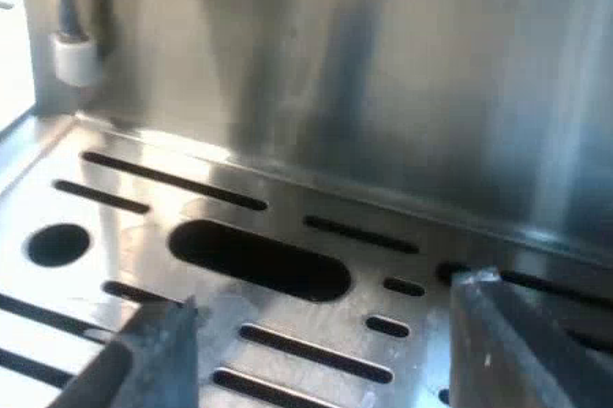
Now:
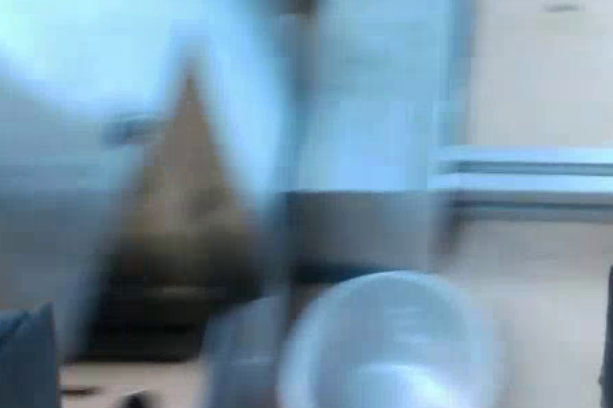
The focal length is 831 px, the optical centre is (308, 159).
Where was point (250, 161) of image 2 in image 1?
out of view
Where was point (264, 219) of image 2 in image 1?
out of view
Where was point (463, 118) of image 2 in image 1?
out of view
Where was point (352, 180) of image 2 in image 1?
out of view
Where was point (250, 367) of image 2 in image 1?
out of view
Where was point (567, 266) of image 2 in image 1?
out of view
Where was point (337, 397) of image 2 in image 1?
out of view
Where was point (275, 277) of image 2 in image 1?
out of view
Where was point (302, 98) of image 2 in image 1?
out of view
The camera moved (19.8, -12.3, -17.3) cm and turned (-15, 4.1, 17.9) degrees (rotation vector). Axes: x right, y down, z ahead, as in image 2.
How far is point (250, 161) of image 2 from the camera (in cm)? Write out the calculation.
Same point in image 1: out of view, so can't triangulate
Depth by eye ≈ 35.2 cm
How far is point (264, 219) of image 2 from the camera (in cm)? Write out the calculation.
Same point in image 1: out of view, so can't triangulate
Depth by eye ≈ 37.3 cm
